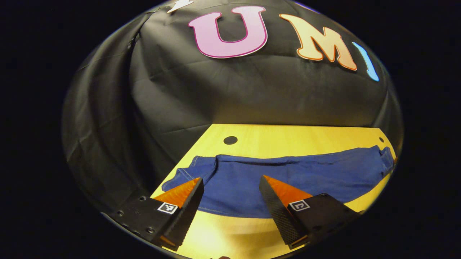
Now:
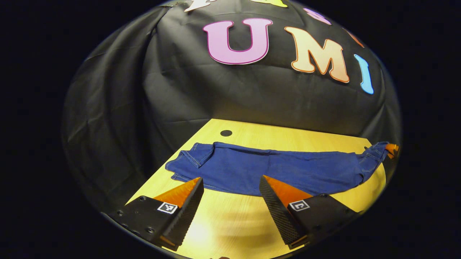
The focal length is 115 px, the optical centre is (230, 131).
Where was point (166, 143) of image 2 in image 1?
[167, 154]
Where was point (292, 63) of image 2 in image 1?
[298, 50]
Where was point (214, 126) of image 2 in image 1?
[216, 132]
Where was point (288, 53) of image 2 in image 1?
[290, 39]
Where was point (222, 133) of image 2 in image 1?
[225, 140]
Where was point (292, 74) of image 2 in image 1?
[300, 63]
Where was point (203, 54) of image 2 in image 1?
[193, 52]
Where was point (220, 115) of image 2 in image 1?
[222, 119]
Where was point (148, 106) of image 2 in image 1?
[142, 116]
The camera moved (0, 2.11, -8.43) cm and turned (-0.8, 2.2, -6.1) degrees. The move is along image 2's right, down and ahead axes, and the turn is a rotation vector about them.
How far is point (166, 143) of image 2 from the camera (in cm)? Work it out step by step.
Match in image 1: (167, 154)
Lens distortion: too large to triangulate
Depth by eye ≈ 70.8 cm
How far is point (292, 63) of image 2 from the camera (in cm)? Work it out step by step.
Match in image 1: (298, 50)
Lens distortion: too large to triangulate
Depth by eye ≈ 33.4 cm
